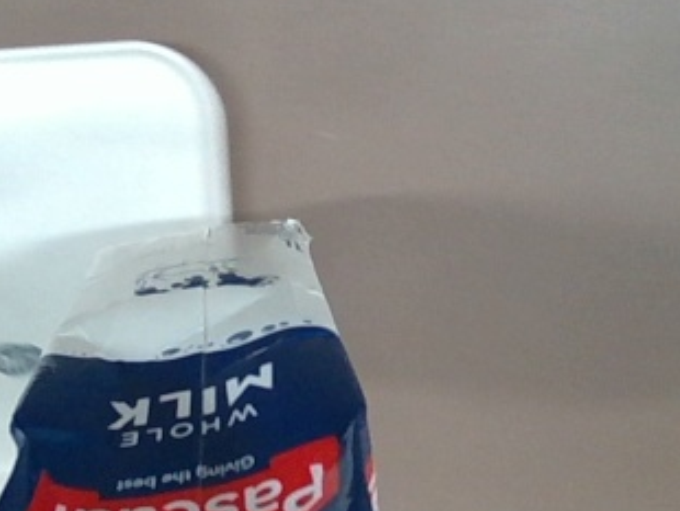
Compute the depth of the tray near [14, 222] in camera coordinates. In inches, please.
14 inches

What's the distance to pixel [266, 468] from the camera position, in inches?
5 inches

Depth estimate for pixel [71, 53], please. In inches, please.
13 inches

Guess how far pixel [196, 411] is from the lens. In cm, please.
14 centimetres

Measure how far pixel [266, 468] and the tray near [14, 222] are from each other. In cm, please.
27 centimetres

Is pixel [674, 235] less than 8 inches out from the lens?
no

